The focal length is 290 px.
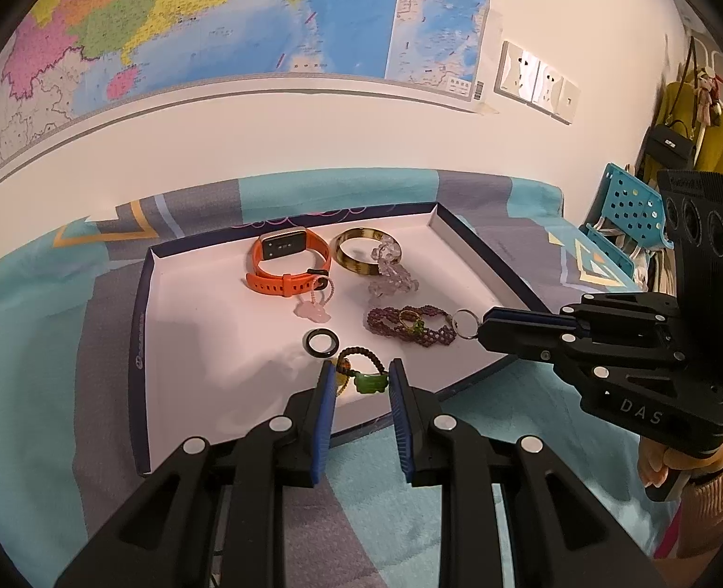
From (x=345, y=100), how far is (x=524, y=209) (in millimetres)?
384

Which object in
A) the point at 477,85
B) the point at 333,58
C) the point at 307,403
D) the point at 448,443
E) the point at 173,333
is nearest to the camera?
the point at 448,443

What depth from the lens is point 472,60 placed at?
0.862ft

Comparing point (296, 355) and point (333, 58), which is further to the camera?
point (333, 58)

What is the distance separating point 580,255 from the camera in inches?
13.90

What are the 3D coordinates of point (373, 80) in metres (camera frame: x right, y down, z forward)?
(0.014, -0.234, 0.253)

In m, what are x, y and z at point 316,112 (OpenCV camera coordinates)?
(-0.048, -0.191, 0.258)

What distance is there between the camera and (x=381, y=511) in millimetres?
121

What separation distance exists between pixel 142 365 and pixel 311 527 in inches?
5.24

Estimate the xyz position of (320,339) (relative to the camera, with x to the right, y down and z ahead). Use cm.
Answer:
(-2.8, 3.1, 19.4)

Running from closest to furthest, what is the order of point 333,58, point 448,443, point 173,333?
point 448,443 < point 173,333 < point 333,58

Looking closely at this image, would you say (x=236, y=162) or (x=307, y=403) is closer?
(x=307, y=403)

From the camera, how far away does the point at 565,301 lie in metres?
0.26

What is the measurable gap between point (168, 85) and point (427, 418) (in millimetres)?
321

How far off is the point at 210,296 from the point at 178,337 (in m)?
0.04

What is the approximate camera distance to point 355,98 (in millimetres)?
262

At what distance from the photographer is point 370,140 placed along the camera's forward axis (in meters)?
0.31

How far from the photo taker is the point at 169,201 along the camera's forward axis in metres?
0.24

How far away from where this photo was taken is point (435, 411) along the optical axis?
86 mm

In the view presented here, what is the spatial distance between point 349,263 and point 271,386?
124 millimetres

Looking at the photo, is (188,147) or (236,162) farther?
(236,162)

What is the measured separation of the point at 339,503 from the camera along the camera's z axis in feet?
0.40

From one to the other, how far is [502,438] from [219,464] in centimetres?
16.8
